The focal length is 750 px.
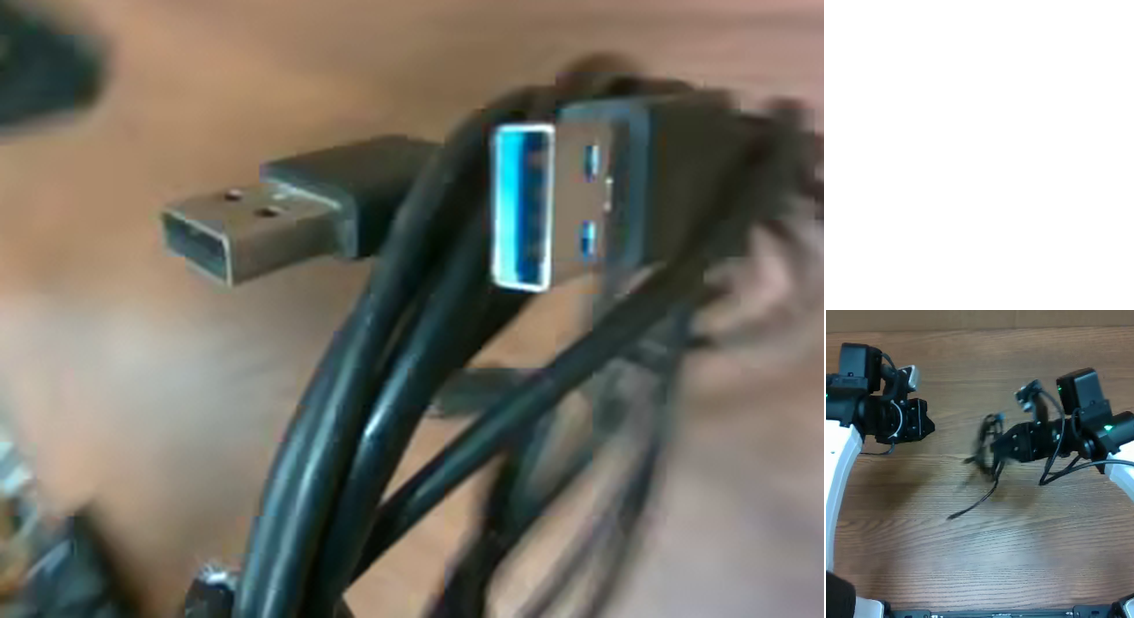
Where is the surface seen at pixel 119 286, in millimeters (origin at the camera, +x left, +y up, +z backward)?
(233, 19, -571)

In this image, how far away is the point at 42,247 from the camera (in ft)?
2.231

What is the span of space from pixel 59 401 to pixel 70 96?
0.528m

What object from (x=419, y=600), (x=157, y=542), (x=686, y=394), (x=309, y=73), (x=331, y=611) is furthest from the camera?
(x=157, y=542)

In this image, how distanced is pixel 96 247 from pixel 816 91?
517 millimetres

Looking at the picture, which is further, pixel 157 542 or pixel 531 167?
pixel 157 542

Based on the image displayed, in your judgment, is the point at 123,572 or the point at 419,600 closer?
the point at 419,600

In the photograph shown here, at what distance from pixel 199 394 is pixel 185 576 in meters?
0.118

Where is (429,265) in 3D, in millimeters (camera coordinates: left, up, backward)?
(-2, 5, -85)

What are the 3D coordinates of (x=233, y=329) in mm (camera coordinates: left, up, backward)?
(114, -13, -467)

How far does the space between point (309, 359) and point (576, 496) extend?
168 mm

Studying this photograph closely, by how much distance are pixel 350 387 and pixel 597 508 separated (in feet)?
0.802

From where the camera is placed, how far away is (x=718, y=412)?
0.280 m

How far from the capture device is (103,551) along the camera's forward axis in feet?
1.685

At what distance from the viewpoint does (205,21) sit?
0.542 m

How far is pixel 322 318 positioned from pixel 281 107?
145mm

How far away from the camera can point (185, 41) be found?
55.6 cm

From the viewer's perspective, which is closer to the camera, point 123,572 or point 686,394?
point 686,394

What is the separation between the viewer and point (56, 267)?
65.3cm

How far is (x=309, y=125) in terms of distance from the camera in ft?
1.463

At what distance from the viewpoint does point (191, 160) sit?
0.527m

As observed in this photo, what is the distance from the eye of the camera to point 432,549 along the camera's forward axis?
1.135ft

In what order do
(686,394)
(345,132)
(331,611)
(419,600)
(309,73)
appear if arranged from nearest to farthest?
(331,611) < (686,394) < (419,600) < (345,132) < (309,73)
